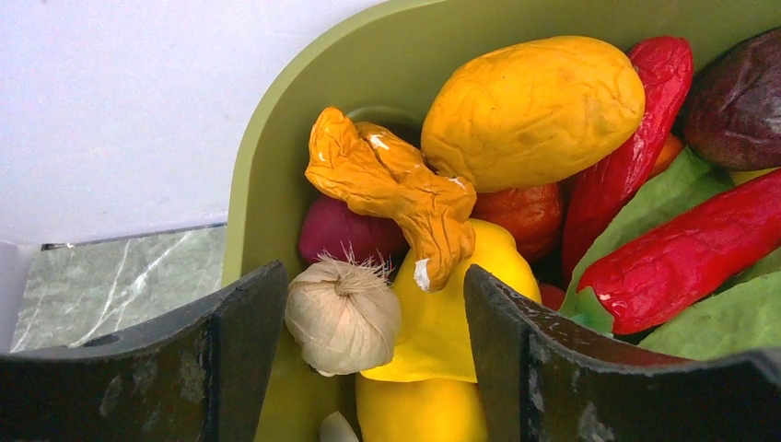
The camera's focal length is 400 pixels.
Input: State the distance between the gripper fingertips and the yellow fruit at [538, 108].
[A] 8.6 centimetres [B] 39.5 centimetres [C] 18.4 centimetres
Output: A
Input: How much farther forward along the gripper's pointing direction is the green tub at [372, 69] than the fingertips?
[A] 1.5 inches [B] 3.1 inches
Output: B
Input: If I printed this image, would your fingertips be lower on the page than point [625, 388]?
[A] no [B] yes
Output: A
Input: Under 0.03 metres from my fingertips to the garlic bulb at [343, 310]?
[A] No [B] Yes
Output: B
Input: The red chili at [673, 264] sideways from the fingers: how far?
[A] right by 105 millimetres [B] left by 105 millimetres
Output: A
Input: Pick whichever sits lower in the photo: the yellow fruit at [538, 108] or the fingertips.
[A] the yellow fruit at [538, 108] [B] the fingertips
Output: B
